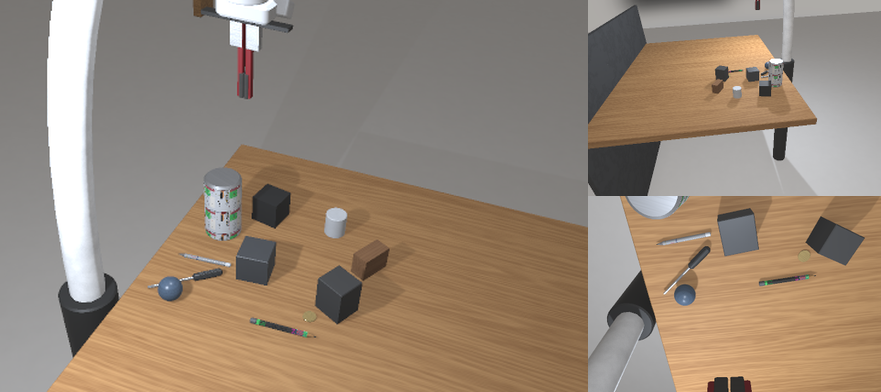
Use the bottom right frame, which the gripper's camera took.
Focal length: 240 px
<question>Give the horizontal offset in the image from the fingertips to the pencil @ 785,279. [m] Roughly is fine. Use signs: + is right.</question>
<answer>+0.11</answer>
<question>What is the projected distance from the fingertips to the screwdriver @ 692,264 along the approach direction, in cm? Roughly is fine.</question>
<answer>32</answer>
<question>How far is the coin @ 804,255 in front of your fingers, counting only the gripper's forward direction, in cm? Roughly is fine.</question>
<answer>33</answer>
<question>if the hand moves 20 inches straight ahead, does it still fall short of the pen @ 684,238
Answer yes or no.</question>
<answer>No.</answer>
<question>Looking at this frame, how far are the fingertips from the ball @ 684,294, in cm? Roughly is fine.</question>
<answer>32</answer>
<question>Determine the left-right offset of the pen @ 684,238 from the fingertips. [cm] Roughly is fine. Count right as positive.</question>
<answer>-7</answer>
